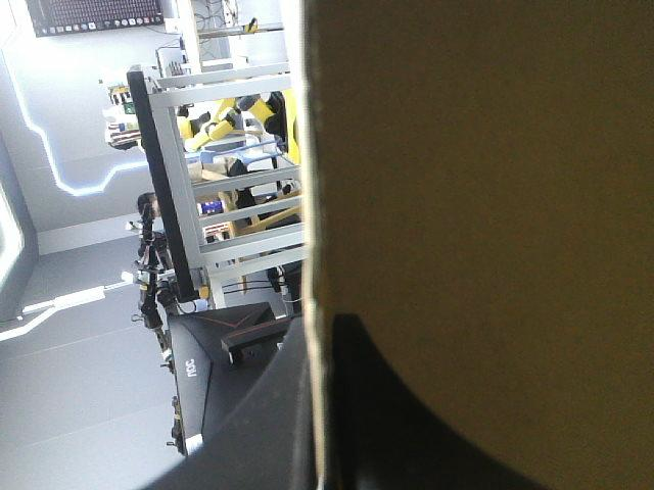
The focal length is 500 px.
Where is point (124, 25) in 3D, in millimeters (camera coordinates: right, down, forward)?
(-1498, -1473, 3850)

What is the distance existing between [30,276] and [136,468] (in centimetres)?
215.5

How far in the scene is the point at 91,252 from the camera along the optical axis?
405.1 cm

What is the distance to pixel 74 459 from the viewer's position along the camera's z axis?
2477 mm

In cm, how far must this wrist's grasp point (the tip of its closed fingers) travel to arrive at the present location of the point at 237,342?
126.6

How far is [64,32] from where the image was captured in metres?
3.76

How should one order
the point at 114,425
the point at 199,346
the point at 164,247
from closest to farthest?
the point at 199,346
the point at 164,247
the point at 114,425

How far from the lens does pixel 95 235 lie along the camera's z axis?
13.693 feet

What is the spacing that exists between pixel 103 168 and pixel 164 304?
290.9 centimetres

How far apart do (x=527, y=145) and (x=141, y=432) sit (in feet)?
9.38

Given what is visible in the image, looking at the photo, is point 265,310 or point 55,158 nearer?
point 265,310

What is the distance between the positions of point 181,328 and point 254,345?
0.23 metres

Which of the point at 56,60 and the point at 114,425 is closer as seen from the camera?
the point at 114,425

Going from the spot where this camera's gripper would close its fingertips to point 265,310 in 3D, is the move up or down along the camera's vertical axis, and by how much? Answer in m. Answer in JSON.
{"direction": "down", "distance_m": 0.252}

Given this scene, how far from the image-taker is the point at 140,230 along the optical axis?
196.0cm

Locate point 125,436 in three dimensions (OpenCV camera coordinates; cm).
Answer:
(-99.4, 109.4, 256.9)

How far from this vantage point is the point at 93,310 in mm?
3367

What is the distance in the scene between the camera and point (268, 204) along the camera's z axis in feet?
8.42

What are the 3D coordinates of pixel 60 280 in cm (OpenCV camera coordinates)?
(-195.1, 45.3, 380.1)

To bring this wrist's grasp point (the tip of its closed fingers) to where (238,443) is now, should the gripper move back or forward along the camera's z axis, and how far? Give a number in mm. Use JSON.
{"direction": "back", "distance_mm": 51}

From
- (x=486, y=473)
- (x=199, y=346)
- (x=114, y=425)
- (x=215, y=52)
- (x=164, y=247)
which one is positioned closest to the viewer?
(x=486, y=473)

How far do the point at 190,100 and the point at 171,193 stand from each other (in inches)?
11.71

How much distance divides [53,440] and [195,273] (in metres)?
1.69

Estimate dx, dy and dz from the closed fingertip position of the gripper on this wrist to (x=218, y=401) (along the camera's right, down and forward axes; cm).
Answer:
(-25.8, 41.7, 112.7)

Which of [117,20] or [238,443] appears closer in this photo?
[238,443]

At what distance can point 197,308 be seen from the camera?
168.0cm

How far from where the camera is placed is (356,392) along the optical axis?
8.3 cm
